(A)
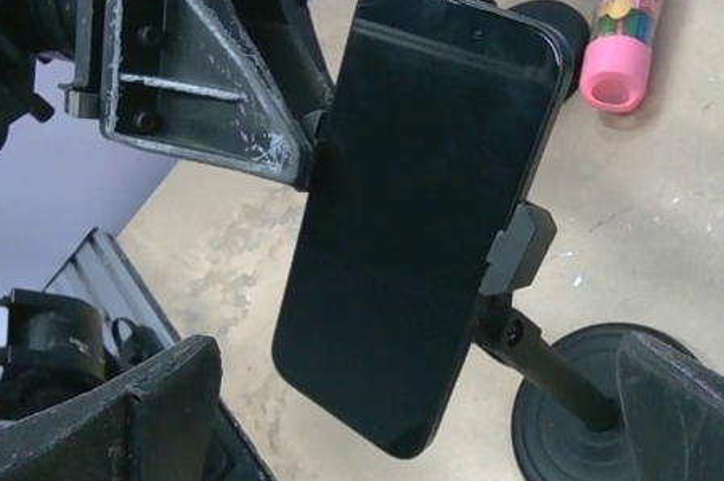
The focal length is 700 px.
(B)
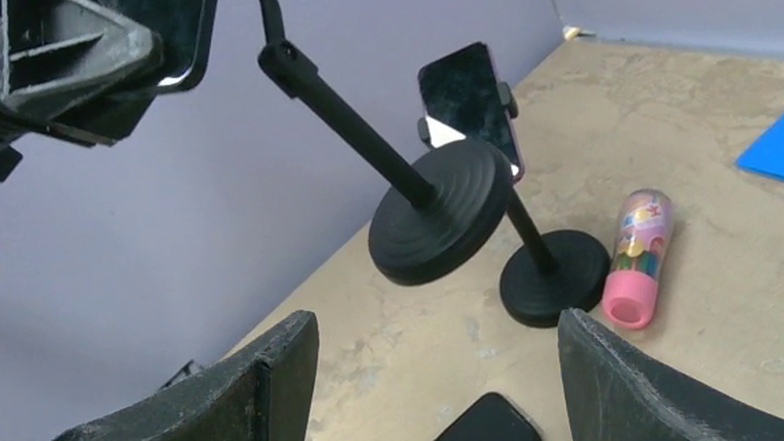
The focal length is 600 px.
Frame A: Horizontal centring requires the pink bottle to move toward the left.
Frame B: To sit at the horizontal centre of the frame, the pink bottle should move left.
